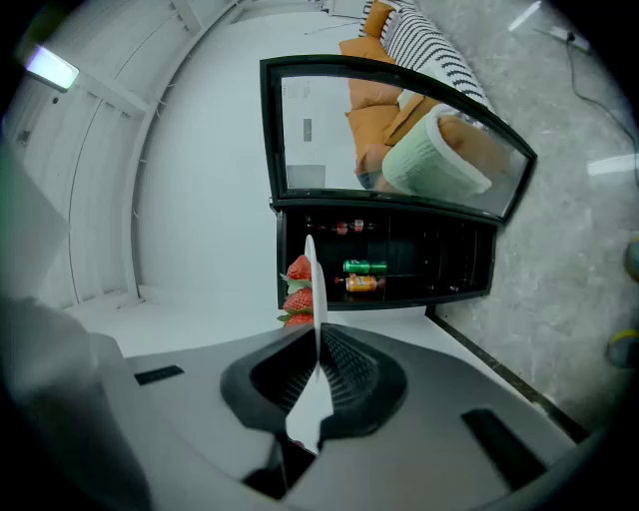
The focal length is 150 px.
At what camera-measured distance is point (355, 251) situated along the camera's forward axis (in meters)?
0.769

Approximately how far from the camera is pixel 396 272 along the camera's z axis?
0.834 metres

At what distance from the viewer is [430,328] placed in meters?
0.823

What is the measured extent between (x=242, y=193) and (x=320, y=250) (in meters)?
0.689

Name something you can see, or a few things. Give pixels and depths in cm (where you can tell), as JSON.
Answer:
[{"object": "strawberries", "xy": [297, 290]}, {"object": "fridge", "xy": [439, 260], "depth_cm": 71.7}]

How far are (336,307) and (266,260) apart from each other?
65.9 centimetres

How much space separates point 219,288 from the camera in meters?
1.015

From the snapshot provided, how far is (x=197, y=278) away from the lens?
3.296ft

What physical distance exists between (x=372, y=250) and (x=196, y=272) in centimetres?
129.5

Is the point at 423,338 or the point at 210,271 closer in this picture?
the point at 423,338

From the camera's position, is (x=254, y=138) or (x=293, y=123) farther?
(x=254, y=138)

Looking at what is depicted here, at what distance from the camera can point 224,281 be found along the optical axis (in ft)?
3.310

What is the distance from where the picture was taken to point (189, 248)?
0.972m

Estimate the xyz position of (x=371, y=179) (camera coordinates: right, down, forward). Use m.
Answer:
(0.155, -0.223, 0.419)

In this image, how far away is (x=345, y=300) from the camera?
0.527 m

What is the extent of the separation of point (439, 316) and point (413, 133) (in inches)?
47.65

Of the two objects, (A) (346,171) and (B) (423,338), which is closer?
(A) (346,171)

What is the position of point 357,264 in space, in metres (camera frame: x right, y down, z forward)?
(0.169, 0.056, 0.676)
